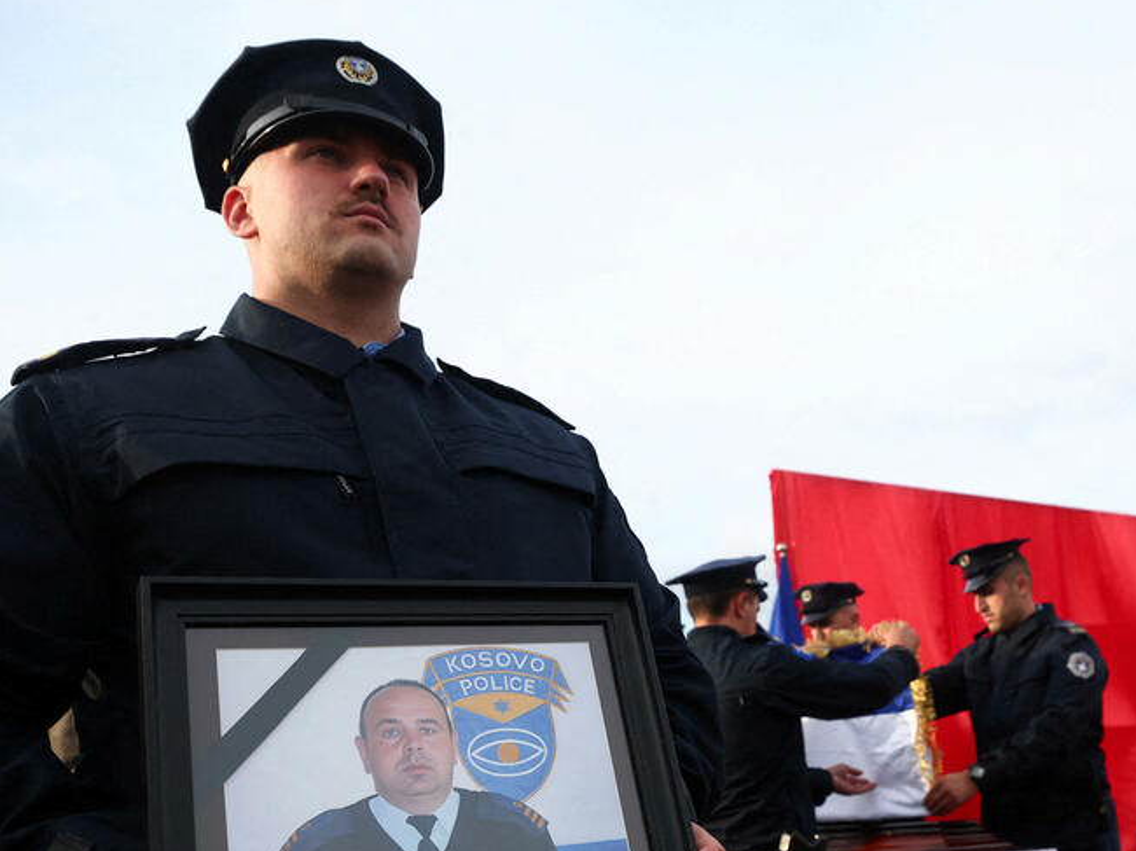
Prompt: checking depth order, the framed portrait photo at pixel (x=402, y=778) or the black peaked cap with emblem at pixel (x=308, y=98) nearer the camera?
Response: framed portrait photo

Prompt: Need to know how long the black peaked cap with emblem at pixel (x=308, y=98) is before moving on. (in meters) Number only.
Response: 0.28

